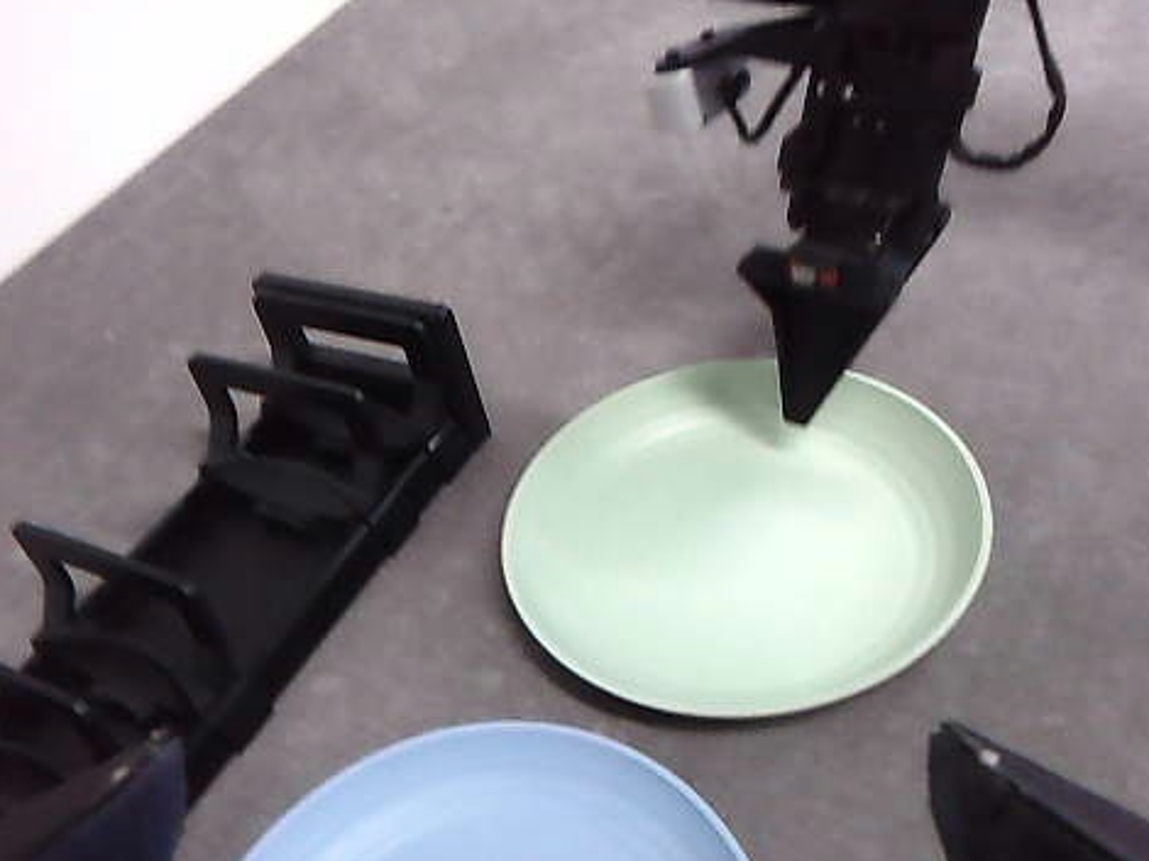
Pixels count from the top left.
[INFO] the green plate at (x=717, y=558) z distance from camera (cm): 47.6
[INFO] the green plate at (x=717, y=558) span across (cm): 20.0
